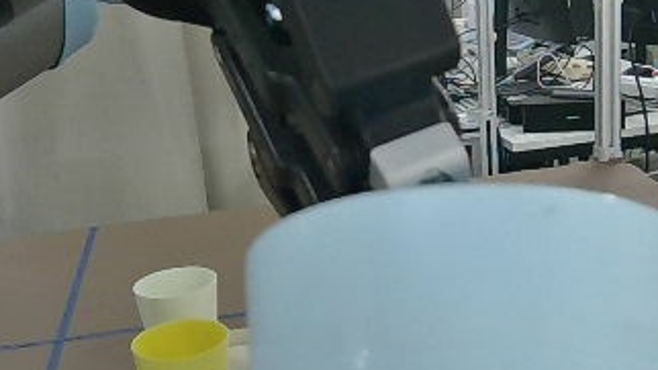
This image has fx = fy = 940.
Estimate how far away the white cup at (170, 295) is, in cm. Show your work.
Real size ≈ 7.3 cm
Endpoints: (136, 301), (217, 289)
Size in pixels = √((217 - 136)² + (301 - 289)²) = 82 px
Depth = focal length × real size / size in pixels = 940 × 7.3 / 82 = 83.7 cm
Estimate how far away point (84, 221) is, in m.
1.93
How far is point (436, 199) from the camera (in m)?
0.14
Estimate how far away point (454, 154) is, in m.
0.21
